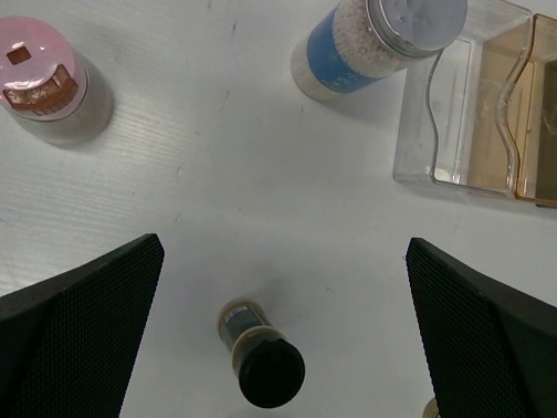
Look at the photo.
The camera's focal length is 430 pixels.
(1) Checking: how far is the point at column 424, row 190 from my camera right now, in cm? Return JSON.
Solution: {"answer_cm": 39.6}
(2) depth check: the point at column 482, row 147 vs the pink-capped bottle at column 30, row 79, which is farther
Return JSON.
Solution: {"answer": "point at column 482, row 147"}
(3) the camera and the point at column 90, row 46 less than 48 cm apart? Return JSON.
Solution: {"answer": true}
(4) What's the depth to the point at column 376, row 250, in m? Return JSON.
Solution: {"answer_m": 0.386}
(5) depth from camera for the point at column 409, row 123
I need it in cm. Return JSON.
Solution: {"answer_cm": 38.8}
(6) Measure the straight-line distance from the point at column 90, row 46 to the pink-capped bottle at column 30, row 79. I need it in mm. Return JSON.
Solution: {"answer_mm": 116}
